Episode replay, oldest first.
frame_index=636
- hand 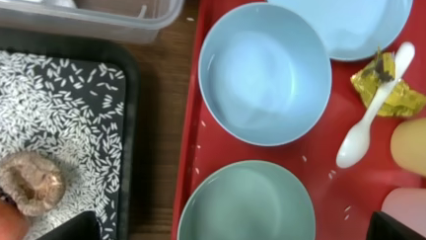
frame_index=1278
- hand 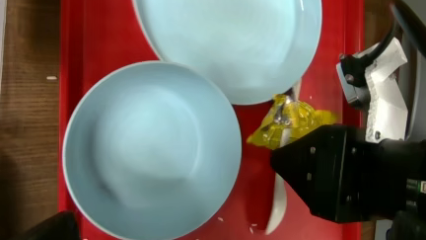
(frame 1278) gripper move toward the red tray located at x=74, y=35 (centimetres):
left 11.4, up 2.4 and forward 15.5
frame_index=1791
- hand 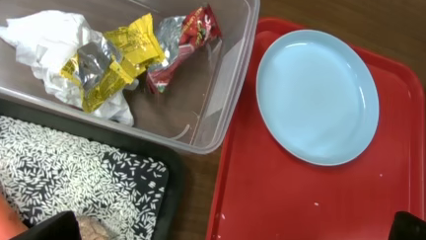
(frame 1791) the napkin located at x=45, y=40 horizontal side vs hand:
left
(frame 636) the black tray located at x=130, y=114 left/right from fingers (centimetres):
left 8.7
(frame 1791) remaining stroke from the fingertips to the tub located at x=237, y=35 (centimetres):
28.8
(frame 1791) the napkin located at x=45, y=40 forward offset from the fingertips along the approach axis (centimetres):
24.4
